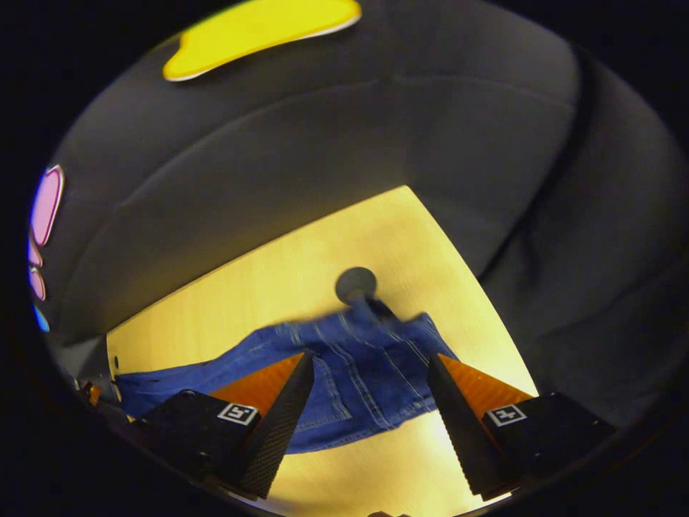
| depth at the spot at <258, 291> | 31.1 centimetres |
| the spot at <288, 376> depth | 11.0 centimetres |
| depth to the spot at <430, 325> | 22.2 centimetres |
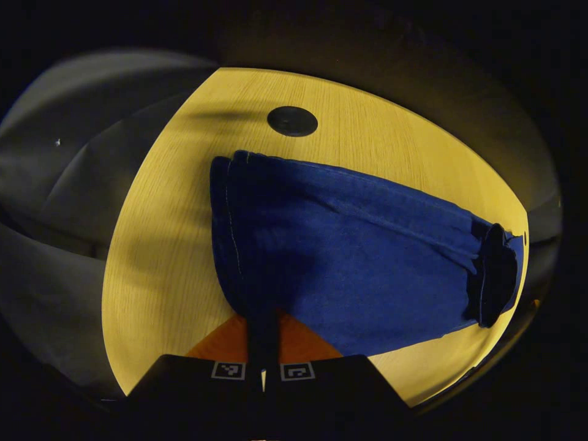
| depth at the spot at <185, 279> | 13.1 centimetres |
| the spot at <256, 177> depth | 15.8 centimetres |
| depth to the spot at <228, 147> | 17.1 centimetres |
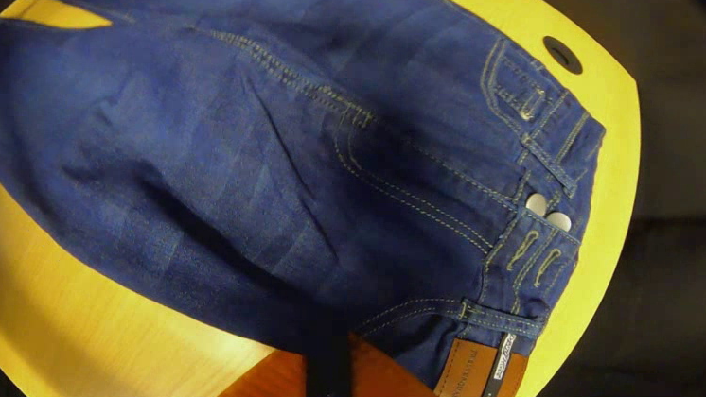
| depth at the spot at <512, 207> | 14.4 centimetres |
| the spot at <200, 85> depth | 13.3 centimetres |
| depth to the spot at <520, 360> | 12.6 centimetres |
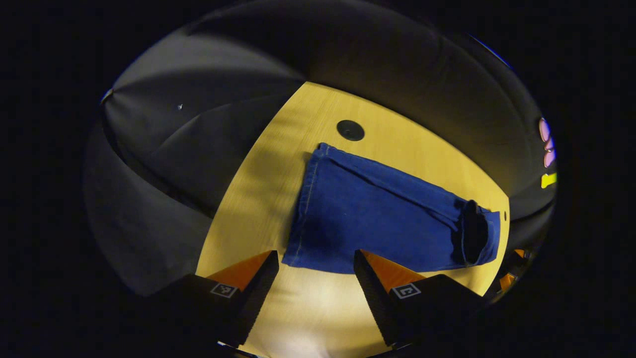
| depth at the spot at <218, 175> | 39.1 centimetres |
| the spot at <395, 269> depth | 9.4 centimetres |
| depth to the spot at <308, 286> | 16.0 centimetres |
